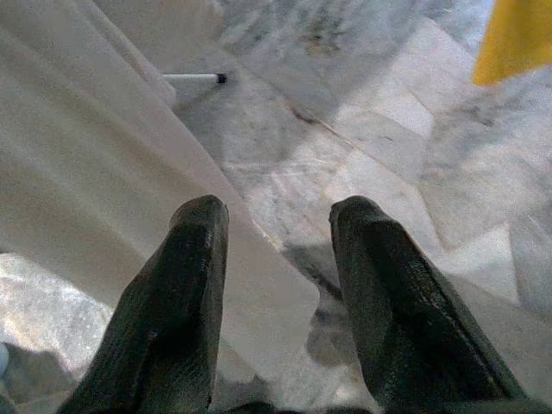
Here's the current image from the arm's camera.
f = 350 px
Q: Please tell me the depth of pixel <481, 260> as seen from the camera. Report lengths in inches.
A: It's 27.0 in away.
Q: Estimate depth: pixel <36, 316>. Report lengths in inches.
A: 31.1 in from the camera.
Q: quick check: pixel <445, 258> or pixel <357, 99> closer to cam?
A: The nearer one is pixel <445, 258>.
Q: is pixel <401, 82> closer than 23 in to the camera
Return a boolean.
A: False
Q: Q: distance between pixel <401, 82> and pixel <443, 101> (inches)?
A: Around 4.6 in.
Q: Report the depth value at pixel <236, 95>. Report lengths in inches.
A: It's about 38.4 in away.
